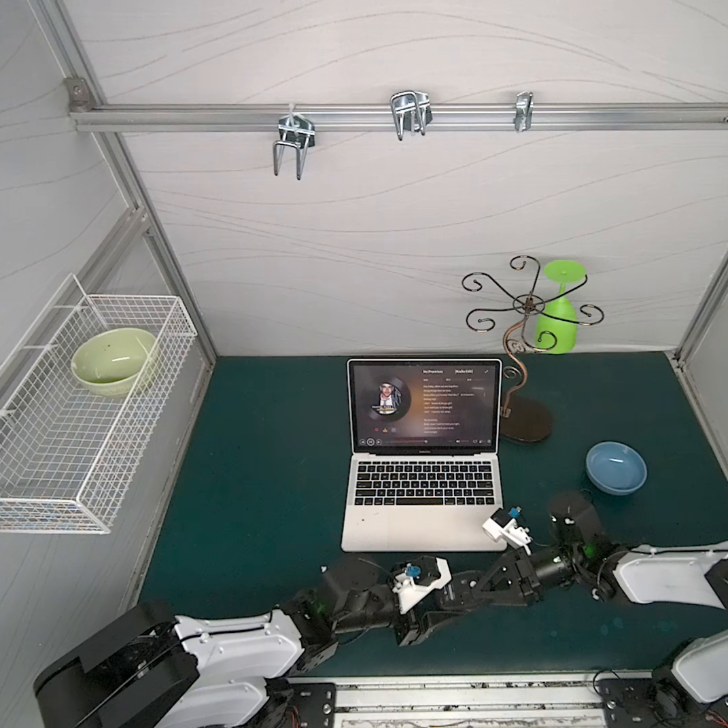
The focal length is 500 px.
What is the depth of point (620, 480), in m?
0.998
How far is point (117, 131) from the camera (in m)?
0.848
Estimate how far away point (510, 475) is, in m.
1.034
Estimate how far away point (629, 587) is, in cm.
64.6
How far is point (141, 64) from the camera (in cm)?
79.1
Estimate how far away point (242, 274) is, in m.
1.080
